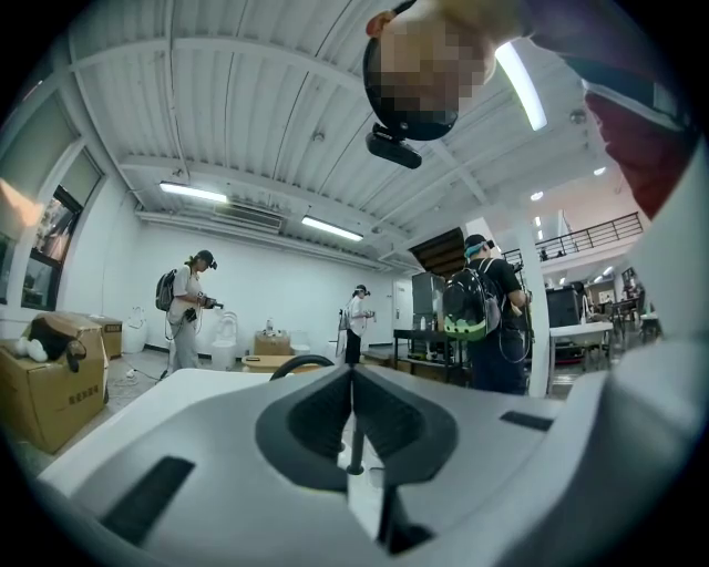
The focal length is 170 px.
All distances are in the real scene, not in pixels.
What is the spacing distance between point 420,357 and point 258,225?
3.74m

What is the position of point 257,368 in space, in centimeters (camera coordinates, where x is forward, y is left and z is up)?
(146.6, 97.4, -86.2)

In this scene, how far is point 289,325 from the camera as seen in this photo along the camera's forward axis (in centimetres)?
336.9

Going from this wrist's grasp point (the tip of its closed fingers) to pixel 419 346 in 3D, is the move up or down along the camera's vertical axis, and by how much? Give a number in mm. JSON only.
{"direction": "down", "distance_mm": 1031}

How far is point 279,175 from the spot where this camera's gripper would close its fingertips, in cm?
272.1

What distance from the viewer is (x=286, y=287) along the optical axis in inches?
136.49

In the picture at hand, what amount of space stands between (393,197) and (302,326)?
10.085 feet

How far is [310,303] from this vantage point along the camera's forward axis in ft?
12.07

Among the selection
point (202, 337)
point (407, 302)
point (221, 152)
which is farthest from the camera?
point (407, 302)

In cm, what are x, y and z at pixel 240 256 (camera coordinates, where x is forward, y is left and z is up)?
(307.0, 232.5, 57.1)

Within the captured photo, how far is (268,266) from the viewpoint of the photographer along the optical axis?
10.963ft

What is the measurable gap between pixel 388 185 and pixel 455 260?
91.71 inches

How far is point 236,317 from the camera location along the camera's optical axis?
271.1 centimetres

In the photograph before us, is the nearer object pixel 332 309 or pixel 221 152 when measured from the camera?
pixel 221 152

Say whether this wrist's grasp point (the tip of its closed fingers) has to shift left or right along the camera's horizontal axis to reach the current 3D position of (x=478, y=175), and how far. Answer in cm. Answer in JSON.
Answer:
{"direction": "right", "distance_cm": 174.0}

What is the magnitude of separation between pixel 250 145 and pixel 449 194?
2866mm

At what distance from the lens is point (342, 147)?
1.66 meters

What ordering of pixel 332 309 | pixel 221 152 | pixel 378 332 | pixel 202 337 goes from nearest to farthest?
pixel 221 152 < pixel 202 337 < pixel 332 309 < pixel 378 332

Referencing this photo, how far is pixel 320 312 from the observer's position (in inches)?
148.26

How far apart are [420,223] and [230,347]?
4.08m

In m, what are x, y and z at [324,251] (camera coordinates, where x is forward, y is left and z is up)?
(3.704, 0.660, 0.722)

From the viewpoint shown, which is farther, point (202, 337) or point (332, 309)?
point (332, 309)

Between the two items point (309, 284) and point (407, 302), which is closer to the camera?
point (309, 284)

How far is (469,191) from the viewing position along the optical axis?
2.10 m

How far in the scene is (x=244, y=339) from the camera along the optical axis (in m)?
2.86

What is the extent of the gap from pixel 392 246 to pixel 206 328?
436.2cm

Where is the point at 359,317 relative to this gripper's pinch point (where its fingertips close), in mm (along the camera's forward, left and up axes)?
(2546, -92, -486)
